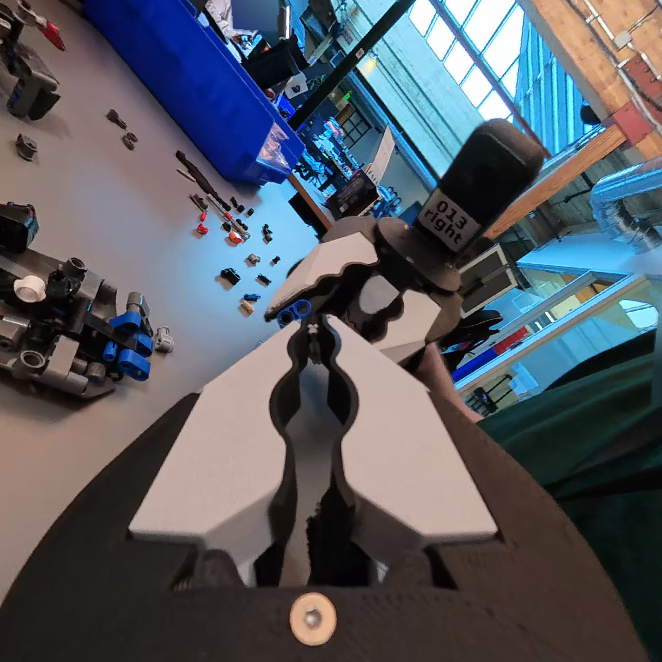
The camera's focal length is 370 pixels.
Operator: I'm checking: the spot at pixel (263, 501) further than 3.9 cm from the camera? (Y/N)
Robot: Y
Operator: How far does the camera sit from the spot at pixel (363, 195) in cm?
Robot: 203.7 cm
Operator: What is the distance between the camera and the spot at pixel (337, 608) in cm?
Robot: 4.8 cm
